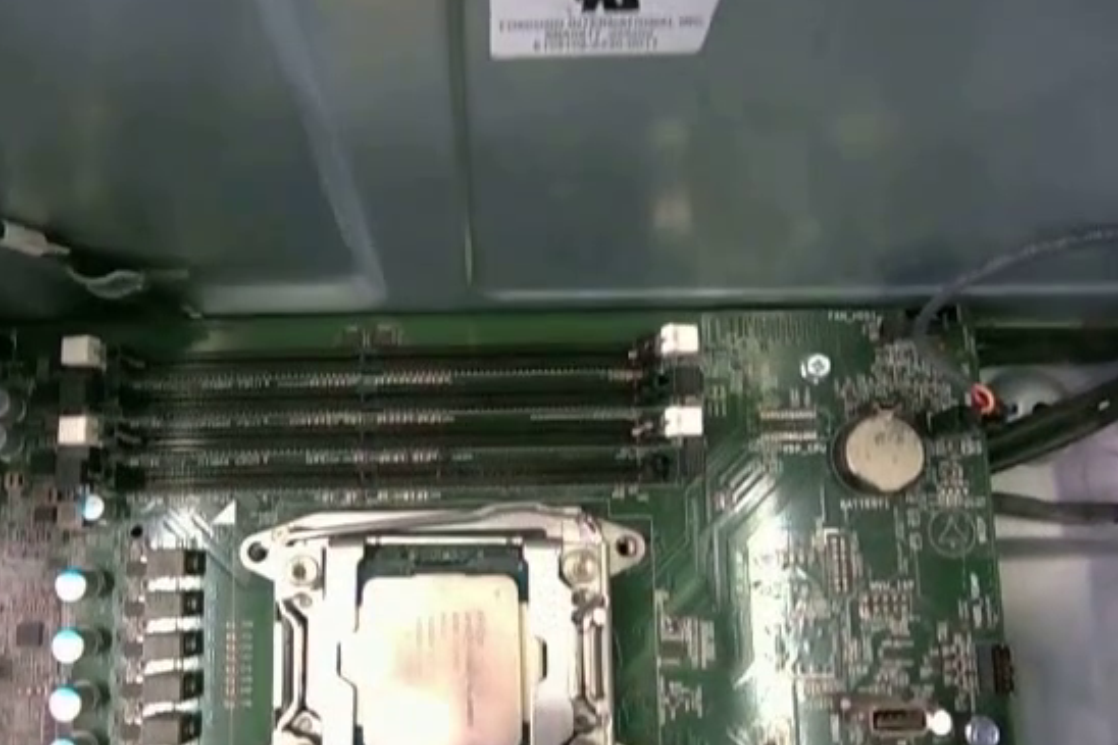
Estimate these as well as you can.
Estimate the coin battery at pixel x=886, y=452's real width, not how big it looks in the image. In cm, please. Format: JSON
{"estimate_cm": 2.3}
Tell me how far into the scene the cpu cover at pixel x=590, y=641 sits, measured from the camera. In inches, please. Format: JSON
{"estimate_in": 7.8}
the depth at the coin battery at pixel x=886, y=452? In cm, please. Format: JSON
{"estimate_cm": 20.4}
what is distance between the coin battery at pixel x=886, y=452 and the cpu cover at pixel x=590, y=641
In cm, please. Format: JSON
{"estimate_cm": 8.9}
